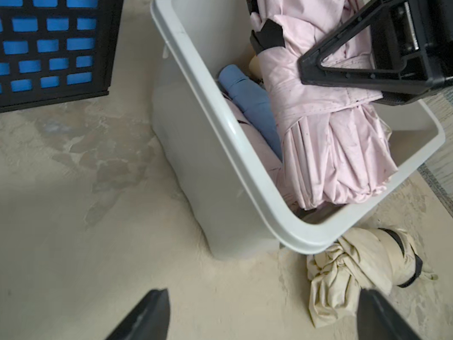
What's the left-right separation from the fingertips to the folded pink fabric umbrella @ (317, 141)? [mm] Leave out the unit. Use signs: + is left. -34
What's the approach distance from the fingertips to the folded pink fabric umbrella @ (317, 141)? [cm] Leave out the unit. 10.9
